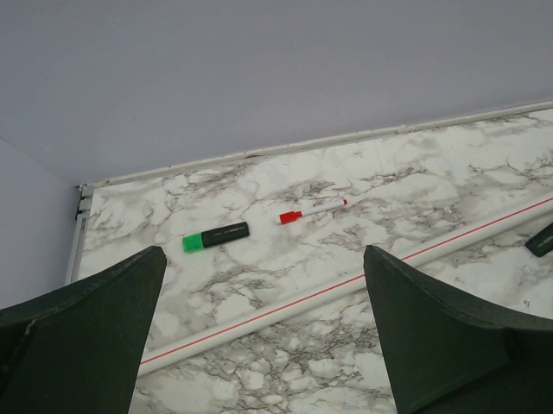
The distance between the camera and the spot at pixel column 513, row 26 comes out to 16.4in.
Along the camera's viewing axis, the spot at pixel column 320, row 74 is 18.2in out.
Measured from the camera, the closer of the spot at pixel column 99, row 181 and the spot at pixel column 467, row 134 is the spot at pixel column 467, row 134.
The depth at the spot at pixel column 402, row 168 is 20.8in.
In camera coordinates, the spot at pixel column 215, row 73 has a depth of 17.7in.
The actual distance between the spot at pixel column 402, row 168 and the spot at pixel column 530, row 65 is close to 8.8in.
Looking through the camera, the spot at pixel column 530, row 65 is about 18.7in away.
